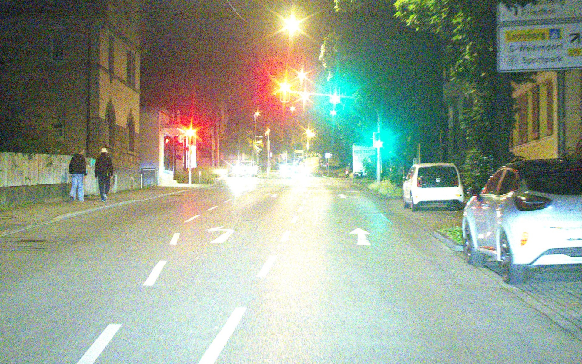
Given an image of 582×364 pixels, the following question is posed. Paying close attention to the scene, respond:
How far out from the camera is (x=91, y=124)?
4110cm

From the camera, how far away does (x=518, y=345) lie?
8.73 metres

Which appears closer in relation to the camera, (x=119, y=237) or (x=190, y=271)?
(x=190, y=271)

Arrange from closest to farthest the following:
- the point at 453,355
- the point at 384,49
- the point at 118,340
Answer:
the point at 453,355
the point at 118,340
the point at 384,49

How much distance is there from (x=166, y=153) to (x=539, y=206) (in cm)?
4535

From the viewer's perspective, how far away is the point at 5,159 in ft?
91.1

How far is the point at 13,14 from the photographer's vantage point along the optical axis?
135ft

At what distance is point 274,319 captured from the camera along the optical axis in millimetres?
10331

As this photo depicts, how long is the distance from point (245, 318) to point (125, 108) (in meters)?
34.8

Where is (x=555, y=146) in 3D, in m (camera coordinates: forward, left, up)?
(28.76, -7.39, 0.87)

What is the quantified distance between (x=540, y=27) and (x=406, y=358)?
10.2 m

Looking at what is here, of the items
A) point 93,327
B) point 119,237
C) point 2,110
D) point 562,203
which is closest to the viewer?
point 93,327

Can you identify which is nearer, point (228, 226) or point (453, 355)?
point (453, 355)

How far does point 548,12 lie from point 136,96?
31963 millimetres

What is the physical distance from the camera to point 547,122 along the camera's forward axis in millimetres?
29567

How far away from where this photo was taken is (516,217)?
497 inches

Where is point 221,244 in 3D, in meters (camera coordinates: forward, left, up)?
(19.12, 1.25, -1.20)

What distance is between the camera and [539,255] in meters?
12.3

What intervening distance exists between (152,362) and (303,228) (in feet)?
52.5

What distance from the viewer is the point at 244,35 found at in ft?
233

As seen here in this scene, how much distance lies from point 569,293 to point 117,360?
640cm

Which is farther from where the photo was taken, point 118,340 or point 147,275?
point 147,275

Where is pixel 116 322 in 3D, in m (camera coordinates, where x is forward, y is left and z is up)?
(9.87, 1.64, -1.36)
